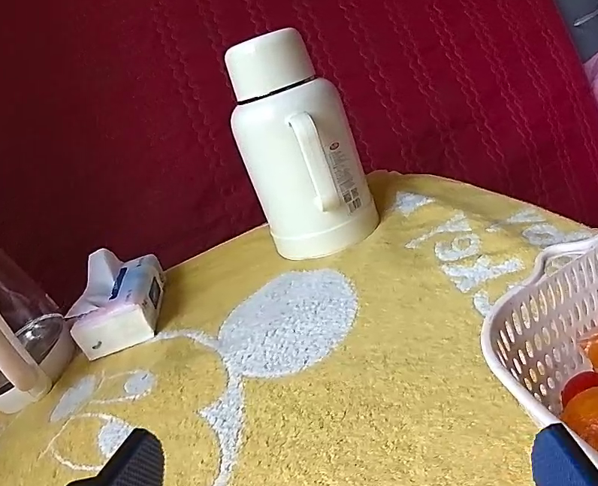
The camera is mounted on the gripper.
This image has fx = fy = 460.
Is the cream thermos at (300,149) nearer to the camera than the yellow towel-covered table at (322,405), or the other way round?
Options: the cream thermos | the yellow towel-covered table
the yellow towel-covered table
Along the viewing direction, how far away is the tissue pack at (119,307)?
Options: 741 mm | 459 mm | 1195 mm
459 mm
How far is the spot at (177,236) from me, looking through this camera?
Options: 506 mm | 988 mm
988 mm
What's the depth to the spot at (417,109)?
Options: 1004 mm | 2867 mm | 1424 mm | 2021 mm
1004 mm
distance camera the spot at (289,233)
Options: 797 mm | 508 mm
508 mm
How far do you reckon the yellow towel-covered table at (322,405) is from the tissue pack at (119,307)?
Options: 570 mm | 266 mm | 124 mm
266 mm
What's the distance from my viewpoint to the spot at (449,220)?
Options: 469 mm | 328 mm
469 mm
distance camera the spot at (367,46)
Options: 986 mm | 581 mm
986 mm
